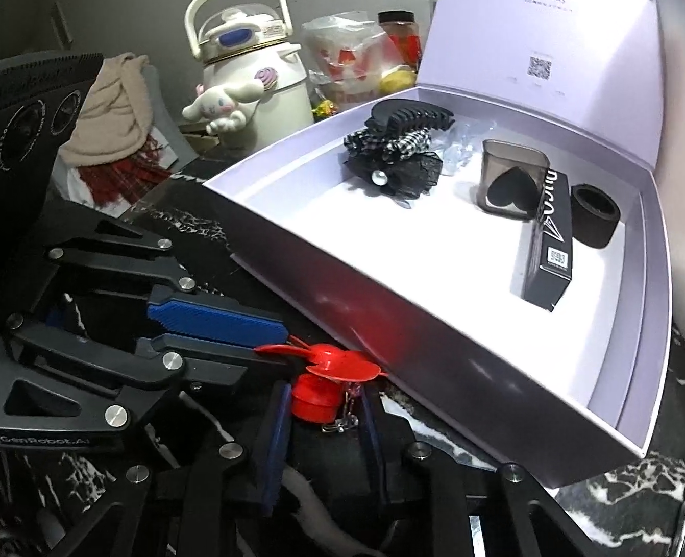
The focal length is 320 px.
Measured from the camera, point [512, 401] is 75 millimeters away.
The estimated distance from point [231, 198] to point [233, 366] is 79 millimeters.
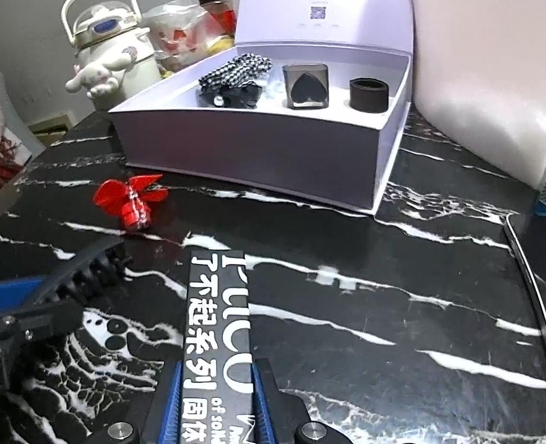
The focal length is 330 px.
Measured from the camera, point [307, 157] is 195 millimeters away.
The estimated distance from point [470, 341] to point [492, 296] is 34 millimeters.
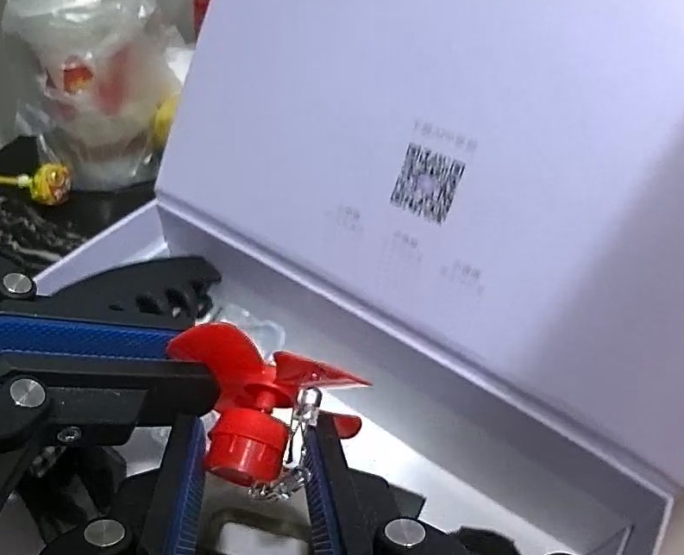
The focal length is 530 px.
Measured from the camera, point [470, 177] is 146 millimeters away.
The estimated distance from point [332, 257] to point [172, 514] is 106 millimeters.
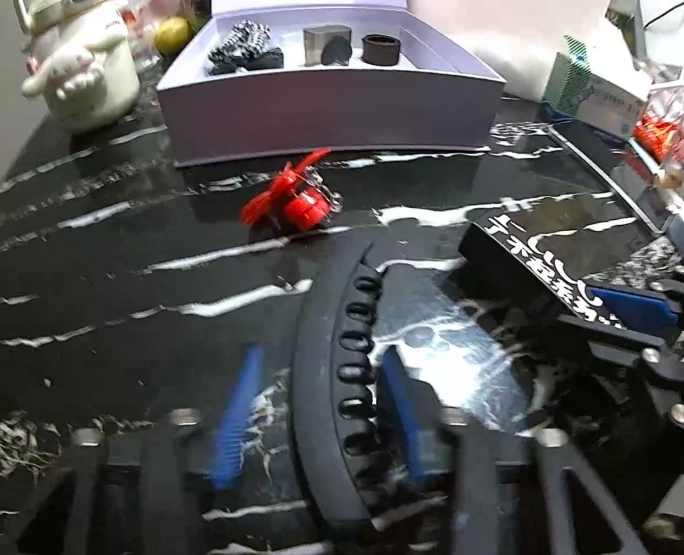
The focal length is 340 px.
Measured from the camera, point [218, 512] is 93 millimeters away.
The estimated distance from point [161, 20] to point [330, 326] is 473 millimeters.
